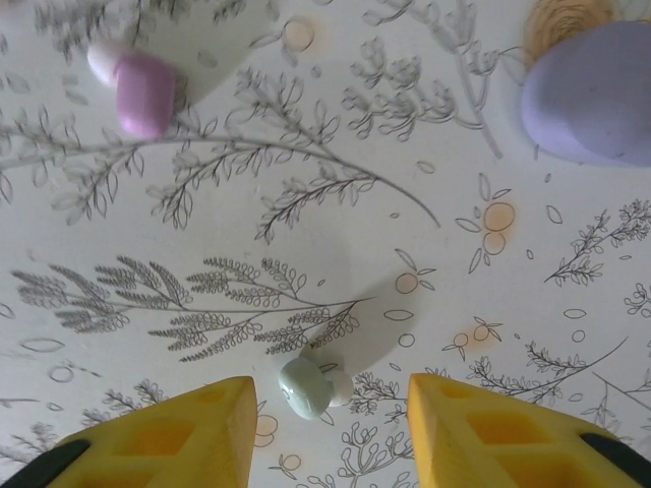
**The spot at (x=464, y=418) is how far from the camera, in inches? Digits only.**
2.7

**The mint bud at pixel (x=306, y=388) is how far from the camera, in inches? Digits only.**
5.2

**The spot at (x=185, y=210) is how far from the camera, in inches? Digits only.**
4.8

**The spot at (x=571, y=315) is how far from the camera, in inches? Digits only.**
6.5

